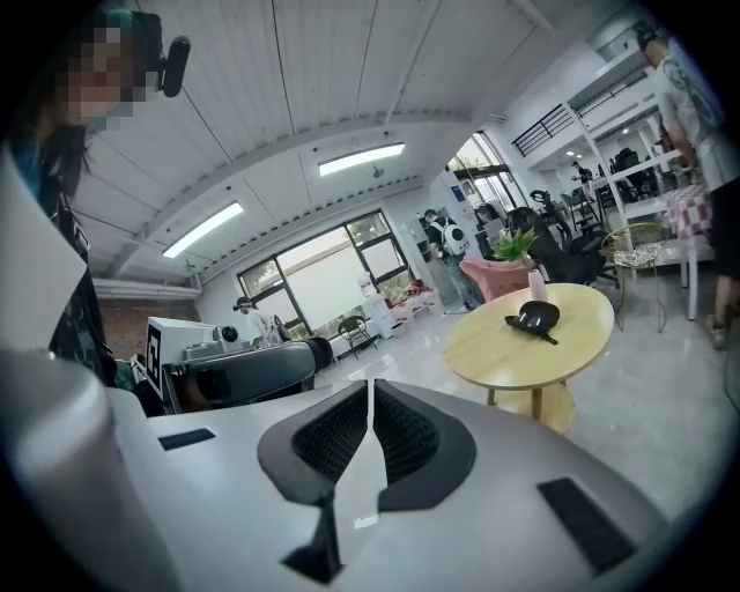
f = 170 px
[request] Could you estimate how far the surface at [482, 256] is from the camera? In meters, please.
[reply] 3.679m.
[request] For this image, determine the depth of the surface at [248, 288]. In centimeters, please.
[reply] 333.0cm.
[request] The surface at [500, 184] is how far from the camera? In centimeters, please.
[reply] 431.4cm.
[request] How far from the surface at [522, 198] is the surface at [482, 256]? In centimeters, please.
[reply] 354.6cm.
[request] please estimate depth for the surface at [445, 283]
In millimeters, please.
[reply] 3267mm.
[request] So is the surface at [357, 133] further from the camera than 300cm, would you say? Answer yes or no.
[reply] No.
